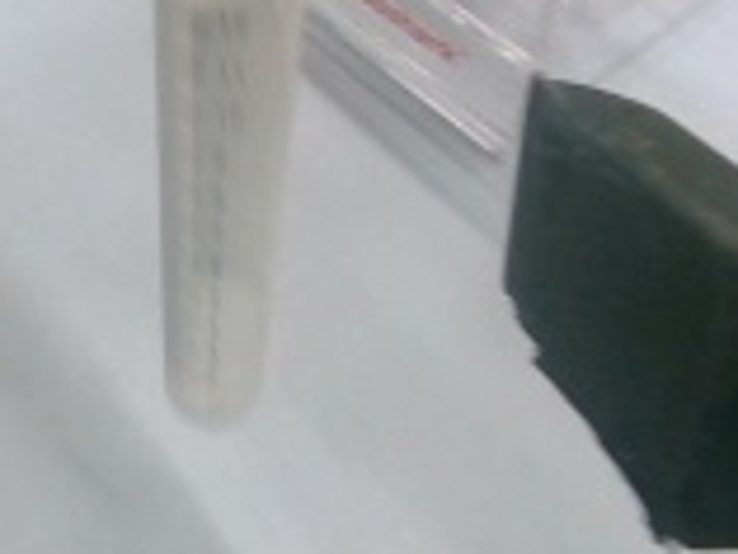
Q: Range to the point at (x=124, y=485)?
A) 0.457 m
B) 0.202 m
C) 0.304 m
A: B
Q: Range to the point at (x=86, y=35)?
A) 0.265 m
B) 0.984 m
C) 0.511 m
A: A
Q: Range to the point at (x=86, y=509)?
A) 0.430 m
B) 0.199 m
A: B
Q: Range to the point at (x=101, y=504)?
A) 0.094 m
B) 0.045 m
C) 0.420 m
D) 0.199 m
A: D
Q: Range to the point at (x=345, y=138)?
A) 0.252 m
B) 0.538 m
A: A
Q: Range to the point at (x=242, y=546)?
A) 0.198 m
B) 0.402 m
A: A
